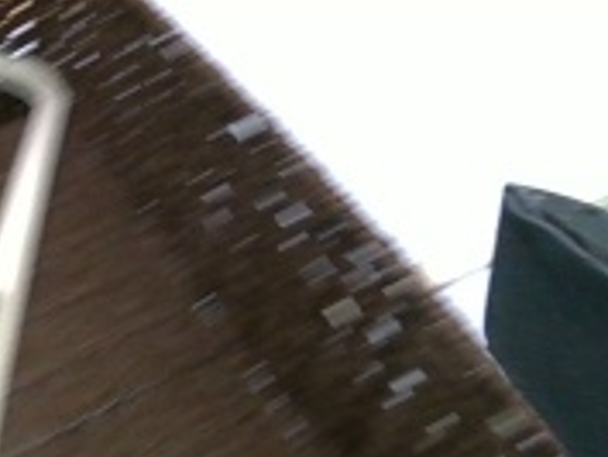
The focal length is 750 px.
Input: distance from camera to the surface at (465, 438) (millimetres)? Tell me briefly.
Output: Estimated at 191 mm.
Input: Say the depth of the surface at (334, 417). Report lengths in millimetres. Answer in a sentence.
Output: The camera is 248 mm from the surface at (334, 417).
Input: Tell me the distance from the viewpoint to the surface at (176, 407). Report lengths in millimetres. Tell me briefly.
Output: Somewhere near 274 mm.
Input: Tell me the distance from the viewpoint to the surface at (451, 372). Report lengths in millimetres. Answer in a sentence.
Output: It's 184 mm away.
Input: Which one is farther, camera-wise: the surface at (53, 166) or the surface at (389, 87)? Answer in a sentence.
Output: That would be the surface at (389, 87).
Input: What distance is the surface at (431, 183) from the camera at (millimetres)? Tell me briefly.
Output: About 387 mm from the camera.
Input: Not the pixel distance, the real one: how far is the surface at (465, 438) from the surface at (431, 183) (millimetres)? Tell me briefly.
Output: Somewhere around 210 mm.
